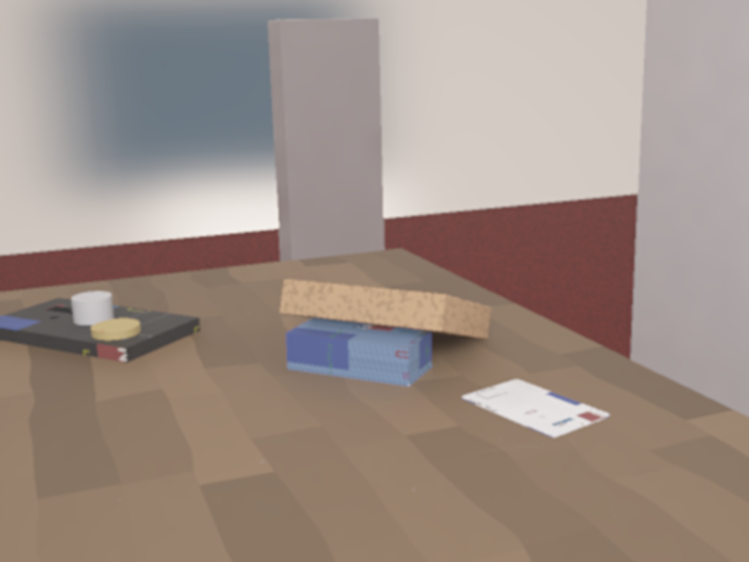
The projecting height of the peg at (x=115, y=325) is 6 millimeters.
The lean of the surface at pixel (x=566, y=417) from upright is 90 deg.
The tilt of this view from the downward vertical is 76 deg.
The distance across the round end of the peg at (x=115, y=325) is 39 millimeters.
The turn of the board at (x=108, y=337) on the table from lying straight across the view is 28 deg.
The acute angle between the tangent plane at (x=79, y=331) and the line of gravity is 88 deg.
